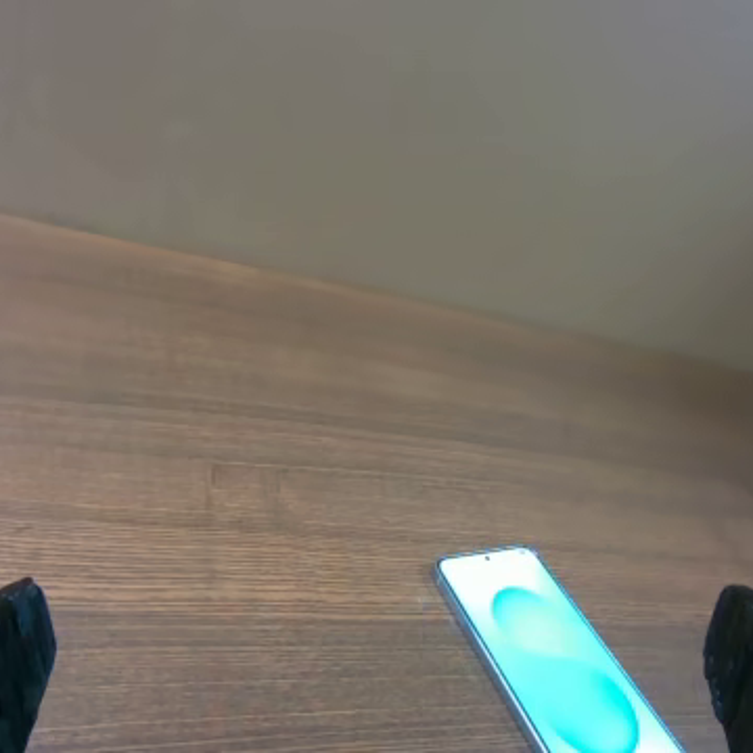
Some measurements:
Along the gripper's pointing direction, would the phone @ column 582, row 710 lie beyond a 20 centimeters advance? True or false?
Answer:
False.
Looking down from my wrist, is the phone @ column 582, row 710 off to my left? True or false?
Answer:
False.
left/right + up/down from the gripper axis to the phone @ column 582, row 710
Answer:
Right by 8.9 centimeters, down by 20.0 centimeters.
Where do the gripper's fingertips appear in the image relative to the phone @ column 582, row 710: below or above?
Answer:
Above.
